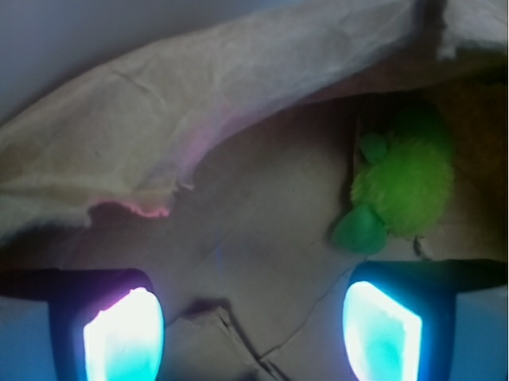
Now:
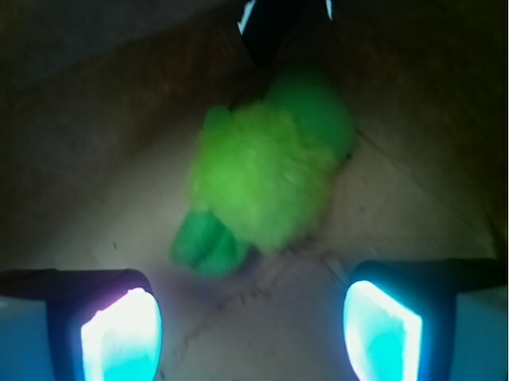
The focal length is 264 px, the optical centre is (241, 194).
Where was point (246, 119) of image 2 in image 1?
[408, 149]
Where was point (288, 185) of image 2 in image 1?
[436, 195]
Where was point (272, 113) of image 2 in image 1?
[422, 145]
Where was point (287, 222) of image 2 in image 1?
[432, 218]
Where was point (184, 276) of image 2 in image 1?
[312, 253]
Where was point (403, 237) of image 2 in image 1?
[461, 220]
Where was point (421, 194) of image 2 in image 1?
[473, 190]
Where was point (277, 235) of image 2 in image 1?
[424, 226]
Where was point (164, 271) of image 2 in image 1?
[297, 250]
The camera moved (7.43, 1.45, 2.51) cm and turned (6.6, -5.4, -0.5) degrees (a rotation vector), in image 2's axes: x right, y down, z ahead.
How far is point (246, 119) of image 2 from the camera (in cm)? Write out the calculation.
Same point in image 1: (408, 149)
Lens distortion: small
Without the rotation = (408, 149) rotated by (-6.6, 5.4, 0.5) degrees = (443, 180)
Parallax in x = 443 − 246 = 197 px
Pixels from centre = 443 − 241 = 202 px
Depth = (focal length × move right − pixels from centre × move ahead) / parallax = (264 × 7.43 − 202 × 2.51) / 197 = (1961.52 − 507.02) / 197 = 1454.5 / 197 = 7.4 cm
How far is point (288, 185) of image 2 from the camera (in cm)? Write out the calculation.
Same point in image 1: (436, 195)
Lens distortion: too large to triangulate
Estimated depth ≈ 6.6 cm
